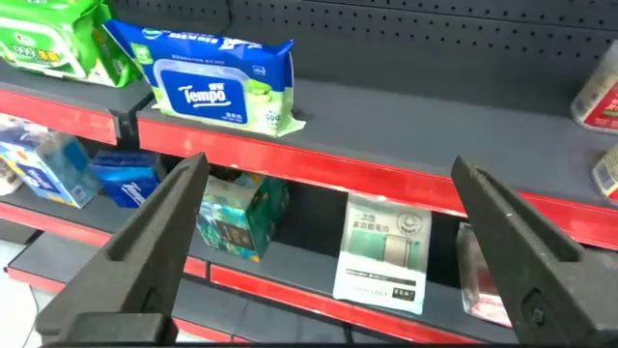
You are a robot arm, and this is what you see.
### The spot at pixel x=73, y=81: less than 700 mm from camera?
yes

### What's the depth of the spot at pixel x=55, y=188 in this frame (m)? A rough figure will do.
0.84

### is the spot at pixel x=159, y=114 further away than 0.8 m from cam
no

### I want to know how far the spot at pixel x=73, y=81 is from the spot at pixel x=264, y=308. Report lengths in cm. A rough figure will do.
82

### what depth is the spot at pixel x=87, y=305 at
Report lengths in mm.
65

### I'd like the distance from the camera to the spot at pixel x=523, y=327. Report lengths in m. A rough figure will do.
0.08

